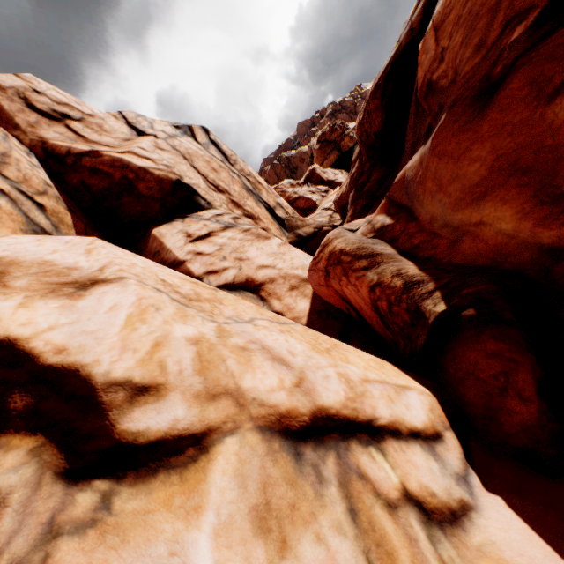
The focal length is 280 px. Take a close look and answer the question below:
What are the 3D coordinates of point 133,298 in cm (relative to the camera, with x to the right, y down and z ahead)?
(-235, 26, 446)

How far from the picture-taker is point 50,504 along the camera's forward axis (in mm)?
2078

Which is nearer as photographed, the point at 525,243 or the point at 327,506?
the point at 327,506

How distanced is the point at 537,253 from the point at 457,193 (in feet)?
4.85

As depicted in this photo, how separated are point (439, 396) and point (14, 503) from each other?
4.83m

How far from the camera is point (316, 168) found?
1496 inches

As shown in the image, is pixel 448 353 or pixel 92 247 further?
pixel 92 247

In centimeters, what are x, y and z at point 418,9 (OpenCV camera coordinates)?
(419, -840, 869)

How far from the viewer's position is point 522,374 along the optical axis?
3.09m

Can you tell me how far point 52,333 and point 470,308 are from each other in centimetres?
555

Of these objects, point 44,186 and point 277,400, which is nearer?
point 277,400

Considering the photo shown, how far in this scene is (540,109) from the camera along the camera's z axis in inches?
145

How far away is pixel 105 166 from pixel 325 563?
14327 millimetres

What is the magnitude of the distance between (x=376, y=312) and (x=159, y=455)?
4.88 meters

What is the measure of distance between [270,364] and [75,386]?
88.6 inches

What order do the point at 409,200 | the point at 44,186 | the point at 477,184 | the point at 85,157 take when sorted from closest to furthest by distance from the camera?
1. the point at 477,184
2. the point at 409,200
3. the point at 44,186
4. the point at 85,157

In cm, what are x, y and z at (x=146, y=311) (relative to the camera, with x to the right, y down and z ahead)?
(-201, 44, 420)

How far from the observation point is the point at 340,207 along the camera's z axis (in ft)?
63.8

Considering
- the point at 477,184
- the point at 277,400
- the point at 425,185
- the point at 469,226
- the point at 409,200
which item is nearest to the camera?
the point at 277,400

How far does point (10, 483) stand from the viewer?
230 centimetres

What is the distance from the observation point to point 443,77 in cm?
593

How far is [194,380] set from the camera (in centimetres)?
329

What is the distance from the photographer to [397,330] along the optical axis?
582 centimetres
